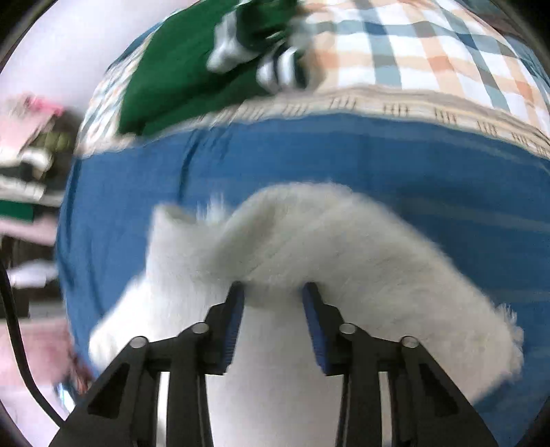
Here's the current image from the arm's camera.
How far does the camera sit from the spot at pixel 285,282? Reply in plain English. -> In this image, the depth of the spot at pixel 285,282 is roughly 4.9 inches.
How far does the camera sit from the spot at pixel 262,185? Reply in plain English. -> In this image, the depth of the spot at pixel 262,185 is roughly 6.9 inches.
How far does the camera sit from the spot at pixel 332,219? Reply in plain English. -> In this image, the depth of the spot at pixel 332,219 is roughly 4.8 inches.
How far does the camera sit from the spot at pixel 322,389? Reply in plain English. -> In this image, the depth of the spot at pixel 322,389 is roughly 4.2 inches.
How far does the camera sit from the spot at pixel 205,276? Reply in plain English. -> In this image, the depth of the spot at pixel 205,276 is roughly 5.3 inches.
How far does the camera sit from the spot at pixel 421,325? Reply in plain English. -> In this image, the depth of the spot at pixel 421,325 is roughly 3.7 inches.
